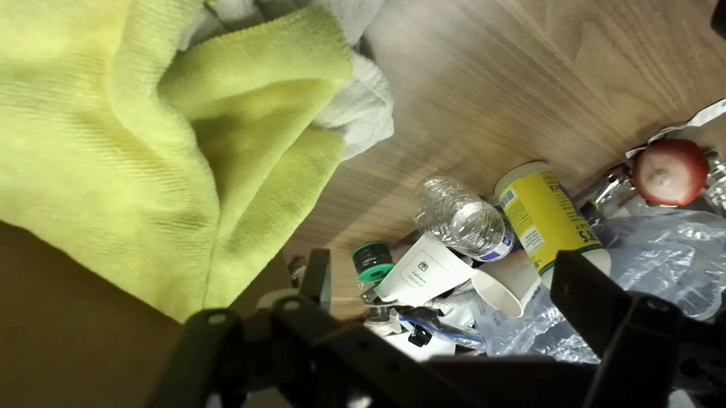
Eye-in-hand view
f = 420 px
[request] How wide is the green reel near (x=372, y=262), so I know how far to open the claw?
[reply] The width across the green reel near (x=372, y=262) works out to 1.8 inches.
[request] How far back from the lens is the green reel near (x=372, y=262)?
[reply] The range from the camera to the green reel near (x=372, y=262) is 19.1 inches.
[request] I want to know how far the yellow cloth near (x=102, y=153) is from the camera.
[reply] The range from the camera to the yellow cloth near (x=102, y=153) is 6.5 inches.
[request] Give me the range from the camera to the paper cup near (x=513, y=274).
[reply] Looking through the camera, the paper cup near (x=513, y=274) is about 22.6 inches away.
